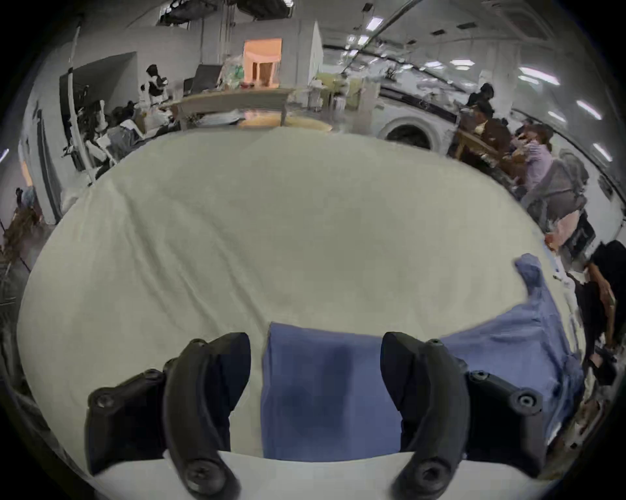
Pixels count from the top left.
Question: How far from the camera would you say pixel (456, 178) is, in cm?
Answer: 52.0 cm

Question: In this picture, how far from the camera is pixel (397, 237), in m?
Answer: 0.250 m

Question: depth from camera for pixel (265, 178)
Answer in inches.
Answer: 12.7 in

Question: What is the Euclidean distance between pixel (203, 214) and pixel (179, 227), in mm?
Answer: 41 mm

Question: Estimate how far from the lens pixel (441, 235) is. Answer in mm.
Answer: 269 mm

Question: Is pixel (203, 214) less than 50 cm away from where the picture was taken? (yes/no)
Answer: Yes

